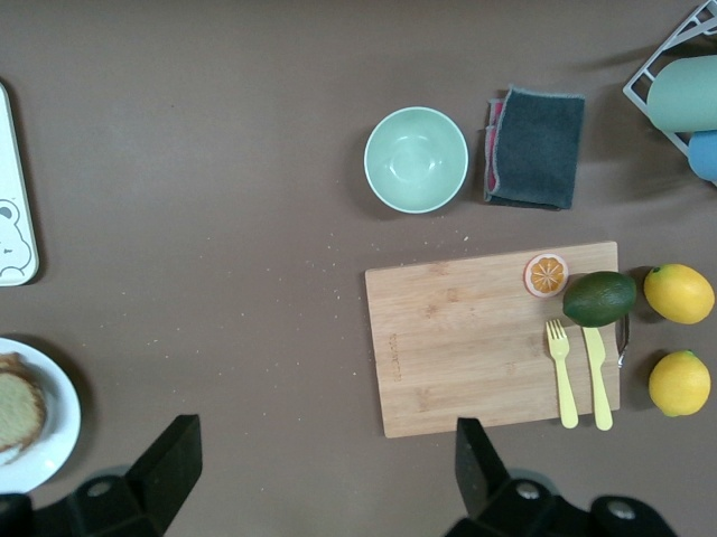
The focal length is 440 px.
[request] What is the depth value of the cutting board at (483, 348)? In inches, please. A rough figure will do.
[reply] Its depth is about 23 inches.
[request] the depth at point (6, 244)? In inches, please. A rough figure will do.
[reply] Point (6, 244) sits about 22 inches away.
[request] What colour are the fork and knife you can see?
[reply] Pale yellow
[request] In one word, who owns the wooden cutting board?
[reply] Unknown
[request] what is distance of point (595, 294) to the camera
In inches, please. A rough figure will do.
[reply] It's roughly 20 inches from the lens.
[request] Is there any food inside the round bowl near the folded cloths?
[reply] No, the bowl is empty.
